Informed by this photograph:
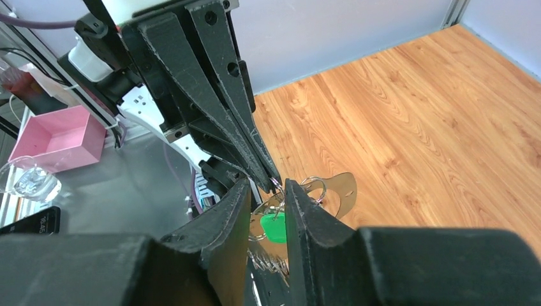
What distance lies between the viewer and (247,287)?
483mm

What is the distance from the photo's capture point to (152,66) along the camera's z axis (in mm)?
170

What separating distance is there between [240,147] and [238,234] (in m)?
0.084

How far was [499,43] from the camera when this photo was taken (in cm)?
71.6

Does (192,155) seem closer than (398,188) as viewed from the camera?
Yes

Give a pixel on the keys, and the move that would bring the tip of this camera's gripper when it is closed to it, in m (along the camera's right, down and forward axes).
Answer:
(275, 228), offset (0.011, 0.033, 0.031)

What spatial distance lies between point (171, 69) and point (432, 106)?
25.90 inches

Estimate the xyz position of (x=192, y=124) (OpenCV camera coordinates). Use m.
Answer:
(-0.056, -0.020, 0.202)

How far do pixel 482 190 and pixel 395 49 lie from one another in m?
0.436

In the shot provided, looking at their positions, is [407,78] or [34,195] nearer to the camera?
[34,195]

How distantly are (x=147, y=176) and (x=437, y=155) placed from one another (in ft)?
2.120

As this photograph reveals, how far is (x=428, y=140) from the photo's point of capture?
59.6cm

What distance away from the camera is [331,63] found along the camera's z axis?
803 mm

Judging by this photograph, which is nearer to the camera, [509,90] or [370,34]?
[509,90]

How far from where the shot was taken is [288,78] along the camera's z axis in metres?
0.797

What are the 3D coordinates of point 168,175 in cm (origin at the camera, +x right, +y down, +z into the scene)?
(-23.0, 5.6, 63.6)

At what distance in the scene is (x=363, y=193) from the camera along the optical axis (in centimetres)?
55.2

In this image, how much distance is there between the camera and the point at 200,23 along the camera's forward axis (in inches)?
6.24
